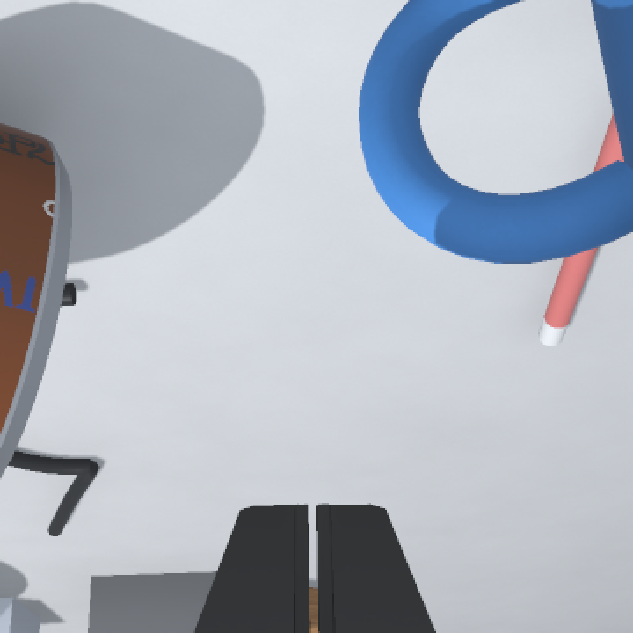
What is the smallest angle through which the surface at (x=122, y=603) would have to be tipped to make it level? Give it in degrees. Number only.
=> 90
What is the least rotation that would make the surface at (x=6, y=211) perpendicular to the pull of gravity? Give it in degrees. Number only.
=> 86
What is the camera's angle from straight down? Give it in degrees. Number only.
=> 59
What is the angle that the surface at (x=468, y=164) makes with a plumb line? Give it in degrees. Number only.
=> 90
